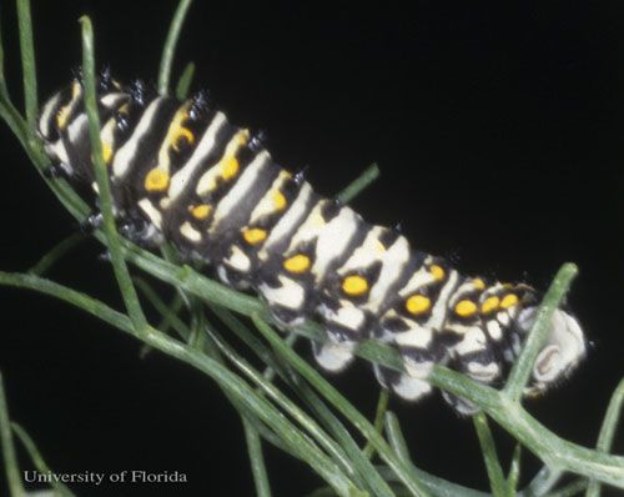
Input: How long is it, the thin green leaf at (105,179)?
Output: Maybe 1.3 centimeters.
